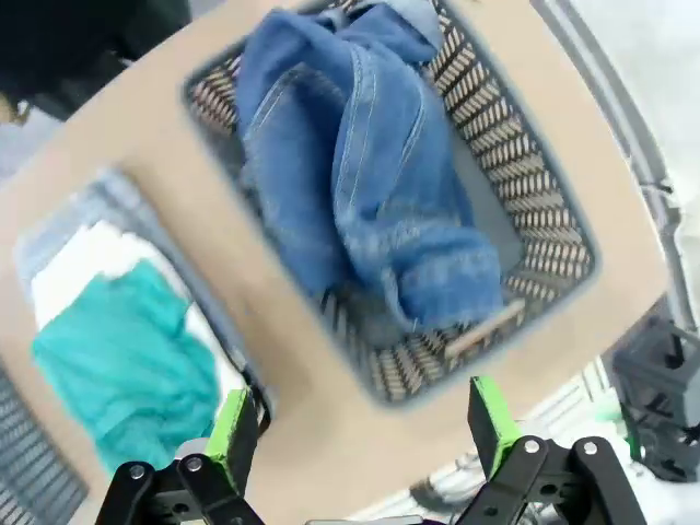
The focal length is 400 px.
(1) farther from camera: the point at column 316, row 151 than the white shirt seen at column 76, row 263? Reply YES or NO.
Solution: NO
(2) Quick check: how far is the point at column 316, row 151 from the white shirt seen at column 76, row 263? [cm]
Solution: 28 cm
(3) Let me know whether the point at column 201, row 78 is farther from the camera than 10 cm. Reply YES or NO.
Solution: YES
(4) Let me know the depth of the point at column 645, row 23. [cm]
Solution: 92 cm
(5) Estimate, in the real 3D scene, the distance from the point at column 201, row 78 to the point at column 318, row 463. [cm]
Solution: 41 cm
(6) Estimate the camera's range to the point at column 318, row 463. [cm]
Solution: 42 cm
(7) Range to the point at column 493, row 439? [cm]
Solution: 10 cm
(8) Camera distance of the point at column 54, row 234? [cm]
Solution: 33 cm
